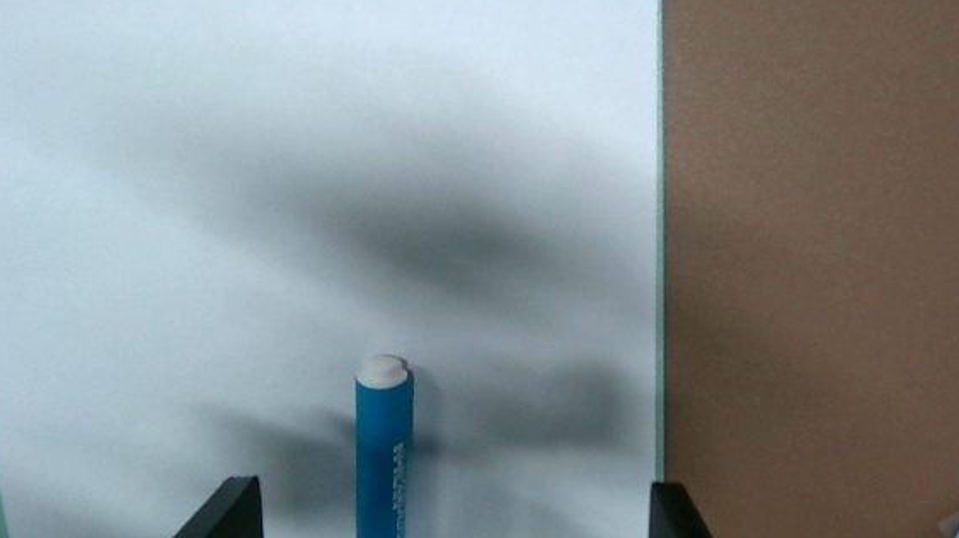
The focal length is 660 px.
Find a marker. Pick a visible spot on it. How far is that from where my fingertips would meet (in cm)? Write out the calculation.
Where the fingertips would meet: pixel (461, 498), depth ≈ 16.4 cm
Marker: pixel (382, 503), depth ≈ 20.0 cm
Forward = object depth − fingertip depth = 20.0 − 16.4 = 3.6 cm
Right of the fingertips ≈ -2.6 cm
Down from the fingertips ≈ 1.5 cm
Total distance = √(forward² + right² + down²) = √(3.6² + (-2.6)² + 1.5²) = 4.7 cm
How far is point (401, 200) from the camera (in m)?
0.195
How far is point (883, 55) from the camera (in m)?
0.193
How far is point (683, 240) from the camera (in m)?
0.202
